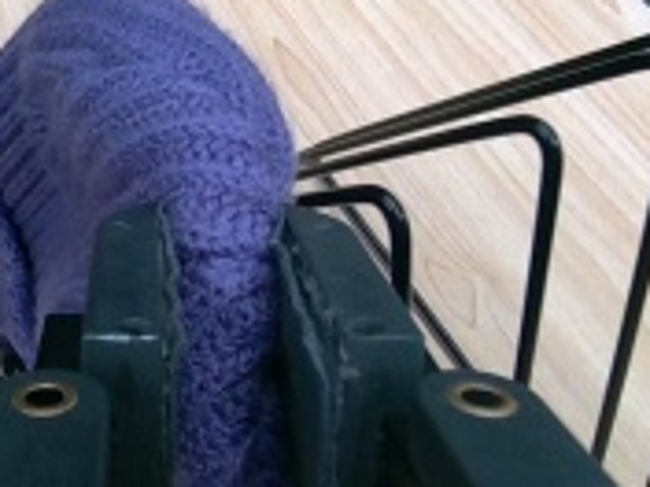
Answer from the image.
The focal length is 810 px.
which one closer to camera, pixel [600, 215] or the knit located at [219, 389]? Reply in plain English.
In this photo, of pixel [600, 215] and the knit located at [219, 389], the one closer to the camera is the knit located at [219, 389].

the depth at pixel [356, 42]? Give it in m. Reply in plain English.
From the lens, pixel [356, 42] is about 0.384 m away.

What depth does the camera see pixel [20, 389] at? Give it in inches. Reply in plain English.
Pixel [20, 389] sits 2.6 in from the camera.

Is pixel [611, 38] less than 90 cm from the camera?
Yes

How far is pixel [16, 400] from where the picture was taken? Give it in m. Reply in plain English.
The distance from the camera to pixel [16, 400] is 0.065 m.

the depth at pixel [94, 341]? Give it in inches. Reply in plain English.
The estimated depth of pixel [94, 341] from the camera is 2.9 in.

